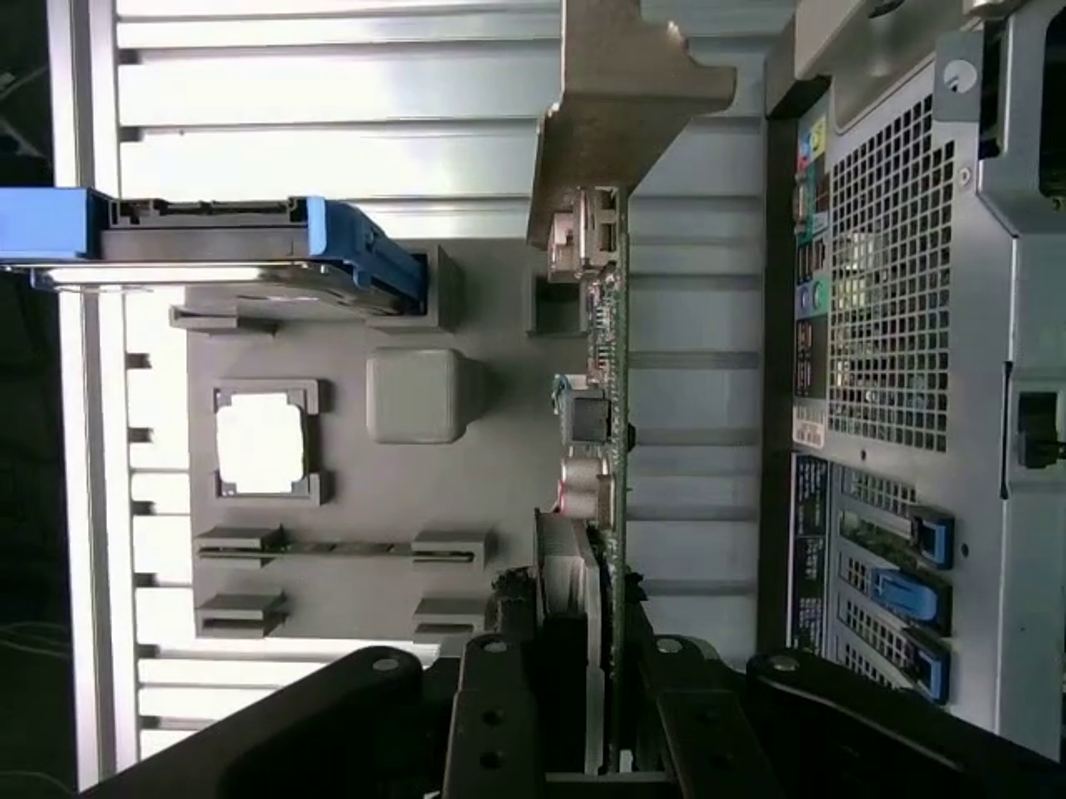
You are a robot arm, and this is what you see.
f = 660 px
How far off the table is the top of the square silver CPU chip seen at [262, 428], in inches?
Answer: 0.9
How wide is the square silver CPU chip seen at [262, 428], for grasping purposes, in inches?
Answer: 1.9
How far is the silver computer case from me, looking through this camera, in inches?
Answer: 7.7
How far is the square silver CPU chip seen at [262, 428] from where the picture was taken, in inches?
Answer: 12.9
